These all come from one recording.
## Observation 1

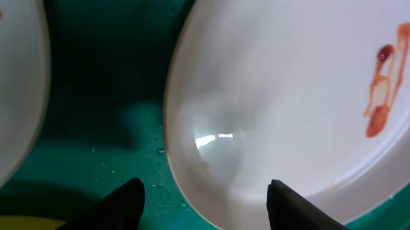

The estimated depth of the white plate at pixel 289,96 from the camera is 12.1 centimeters.
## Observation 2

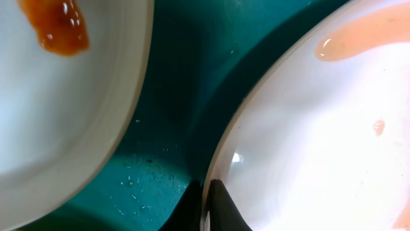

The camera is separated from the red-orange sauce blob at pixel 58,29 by 6.7 centimeters.
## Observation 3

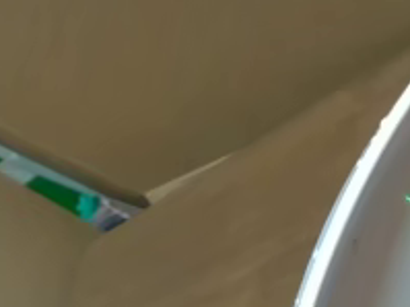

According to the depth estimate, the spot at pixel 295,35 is 64.2 centimeters from the camera.
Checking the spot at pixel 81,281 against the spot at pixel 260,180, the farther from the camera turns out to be the spot at pixel 81,281.
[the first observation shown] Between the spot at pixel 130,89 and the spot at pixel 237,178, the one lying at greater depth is the spot at pixel 237,178.
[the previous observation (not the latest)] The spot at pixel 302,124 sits 9.6 centimeters from the camera.
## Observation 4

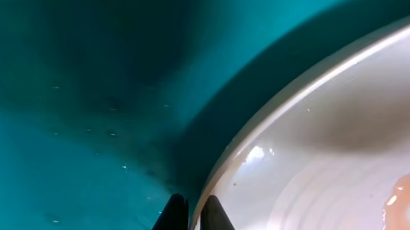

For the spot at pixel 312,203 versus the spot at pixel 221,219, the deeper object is the spot at pixel 312,203.
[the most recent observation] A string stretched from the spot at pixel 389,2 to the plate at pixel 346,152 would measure 4.6 centimeters.
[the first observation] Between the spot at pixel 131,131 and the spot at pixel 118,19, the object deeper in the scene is the spot at pixel 131,131.
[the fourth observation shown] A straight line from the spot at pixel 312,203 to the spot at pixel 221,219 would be 4.6 centimeters long.
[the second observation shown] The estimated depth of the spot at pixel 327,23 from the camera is 8.0 centimeters.
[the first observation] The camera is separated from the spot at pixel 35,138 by 9.7 centimeters.
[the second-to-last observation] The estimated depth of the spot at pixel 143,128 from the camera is 83.4 centimeters.
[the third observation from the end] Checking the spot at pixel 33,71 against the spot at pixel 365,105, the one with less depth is the spot at pixel 33,71.
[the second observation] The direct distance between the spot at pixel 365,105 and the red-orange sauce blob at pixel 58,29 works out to 13.0 centimeters.
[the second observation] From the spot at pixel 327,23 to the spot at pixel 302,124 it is 4.3 centimeters.
